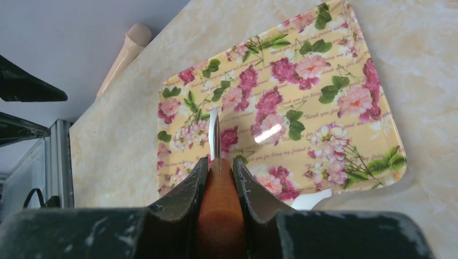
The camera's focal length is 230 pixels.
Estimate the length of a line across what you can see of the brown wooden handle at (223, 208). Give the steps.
Real span ~ 1.3 cm
Edges: (200, 208), (241, 208)
Span in the image = 241 - 200 = 41 px
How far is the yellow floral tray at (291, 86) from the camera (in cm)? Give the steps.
Real span ~ 29.7 cm
Edges: (157, 163), (380, 85)
Span in the image = sqrt((380 - 157)**2 + (163 - 85)**2) = 236 px
Depth = focal length * real span / span in the image = 230 * 29.7 / 236 = 28.9 cm
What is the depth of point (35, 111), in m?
0.56
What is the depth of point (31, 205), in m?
0.55
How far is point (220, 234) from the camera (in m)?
0.07
